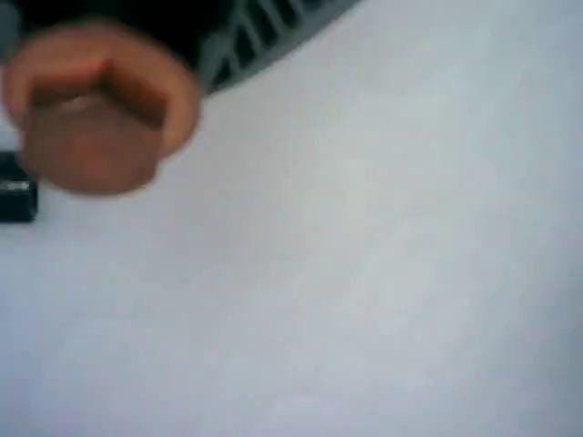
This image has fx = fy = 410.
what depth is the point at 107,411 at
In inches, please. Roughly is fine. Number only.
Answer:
8
